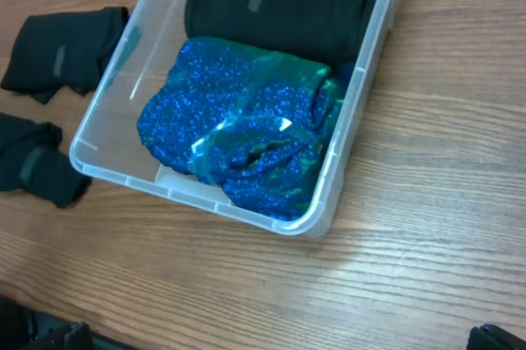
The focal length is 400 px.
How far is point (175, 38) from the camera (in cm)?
50.2
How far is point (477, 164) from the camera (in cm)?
42.2
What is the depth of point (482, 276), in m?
0.391
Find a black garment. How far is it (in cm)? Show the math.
Location: (67, 41)
Endpoints: (45, 102), (77, 13)
Apparent size = sqrt((77 - 45)^2 + (102 - 13)^2) = 95 px
Real size ≈ 15.1 cm
Distance = focal length * real size / apparent size = 400 * 15.1 / 95 = 63.6 cm
